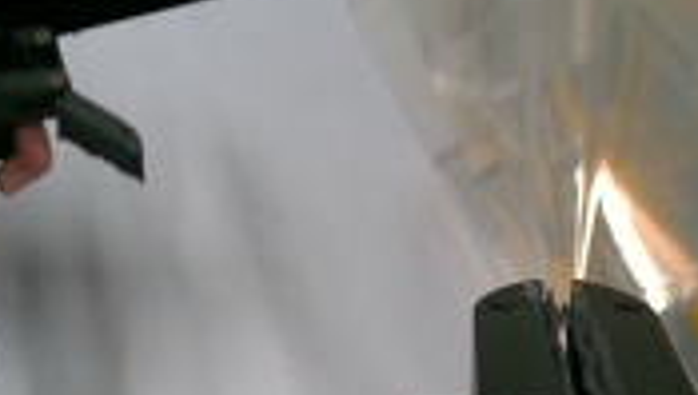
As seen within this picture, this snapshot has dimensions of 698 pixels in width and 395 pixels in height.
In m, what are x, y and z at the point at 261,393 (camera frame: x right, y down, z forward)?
(-0.040, 0.091, 0.405)

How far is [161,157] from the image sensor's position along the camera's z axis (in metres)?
0.516

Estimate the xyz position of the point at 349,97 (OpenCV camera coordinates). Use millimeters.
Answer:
(2, -58, 528)

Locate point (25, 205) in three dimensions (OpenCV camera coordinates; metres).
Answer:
(-0.174, 0.006, 0.505)

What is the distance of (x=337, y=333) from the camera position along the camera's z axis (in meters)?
0.420

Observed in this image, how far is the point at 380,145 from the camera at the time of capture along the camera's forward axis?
49.9cm

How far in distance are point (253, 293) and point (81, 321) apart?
8.5 cm

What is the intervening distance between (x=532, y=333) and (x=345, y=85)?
451mm

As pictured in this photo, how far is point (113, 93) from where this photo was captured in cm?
55.5

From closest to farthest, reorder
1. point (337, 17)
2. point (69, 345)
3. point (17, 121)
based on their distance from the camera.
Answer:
point (17, 121) → point (69, 345) → point (337, 17)

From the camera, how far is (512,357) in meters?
0.087

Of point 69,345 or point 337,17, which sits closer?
point 69,345

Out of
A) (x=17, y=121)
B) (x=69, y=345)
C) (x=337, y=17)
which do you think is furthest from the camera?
(x=337, y=17)

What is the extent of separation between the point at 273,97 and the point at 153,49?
0.093 meters

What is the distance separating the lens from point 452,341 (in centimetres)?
40.7

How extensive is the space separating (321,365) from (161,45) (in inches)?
10.34

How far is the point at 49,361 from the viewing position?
43.4cm

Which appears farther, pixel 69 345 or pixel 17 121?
pixel 69 345

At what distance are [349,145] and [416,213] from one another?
0.065 metres

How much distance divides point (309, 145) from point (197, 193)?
0.067m

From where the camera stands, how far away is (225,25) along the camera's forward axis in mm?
584

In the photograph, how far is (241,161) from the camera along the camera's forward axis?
50.6 cm
